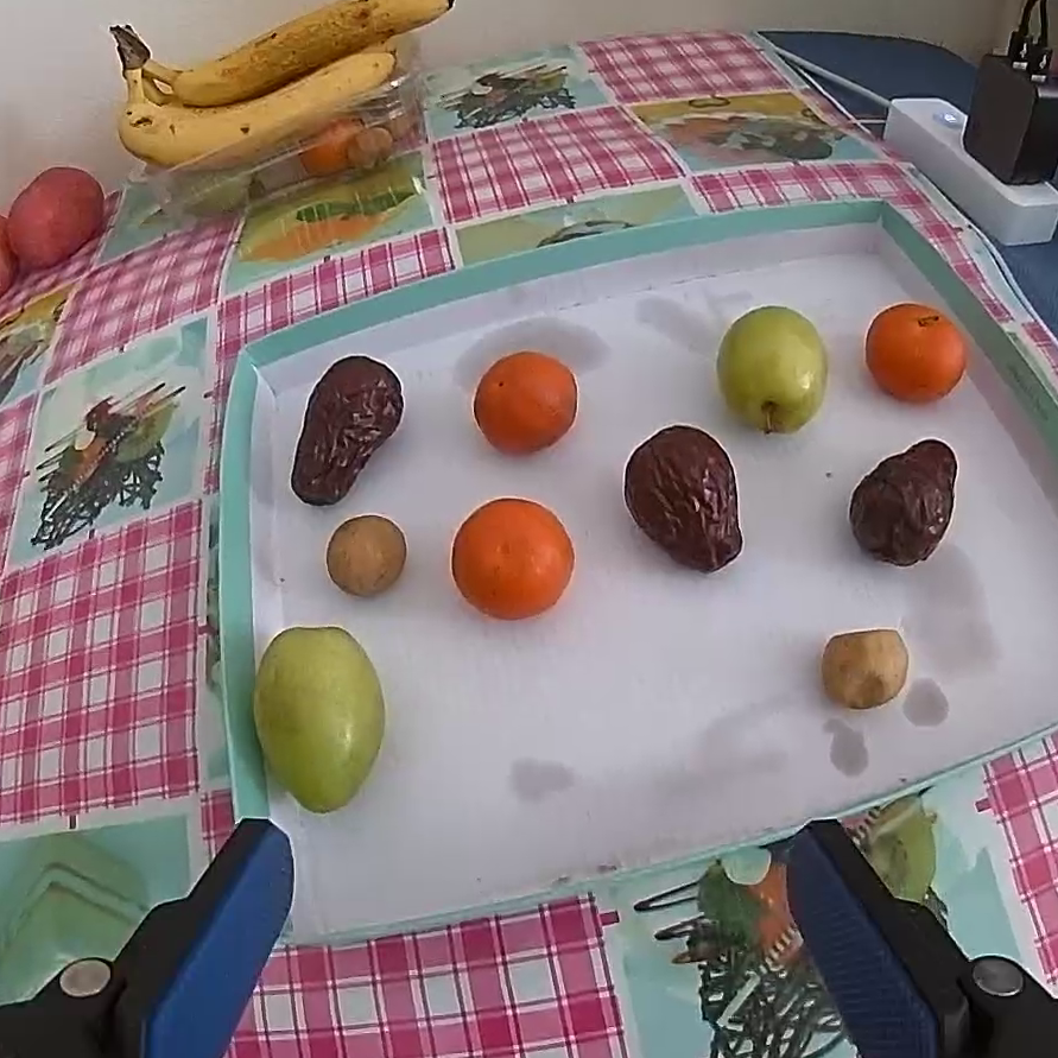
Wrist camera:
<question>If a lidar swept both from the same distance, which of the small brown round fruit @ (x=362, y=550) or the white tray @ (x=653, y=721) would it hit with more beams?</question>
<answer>The white tray</answer>
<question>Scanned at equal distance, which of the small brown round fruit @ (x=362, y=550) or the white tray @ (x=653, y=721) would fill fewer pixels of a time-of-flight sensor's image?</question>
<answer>The small brown round fruit</answer>
